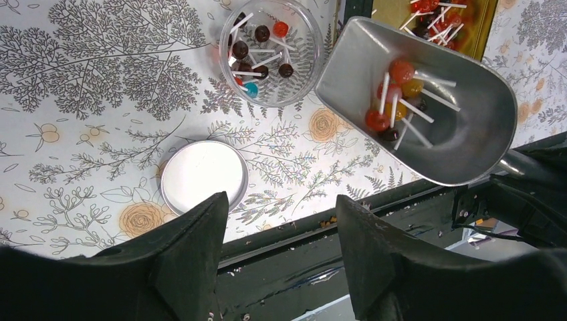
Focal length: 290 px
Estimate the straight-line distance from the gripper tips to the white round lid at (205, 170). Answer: About 15.8 centimetres
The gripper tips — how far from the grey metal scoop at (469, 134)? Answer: About 16.1 centimetres
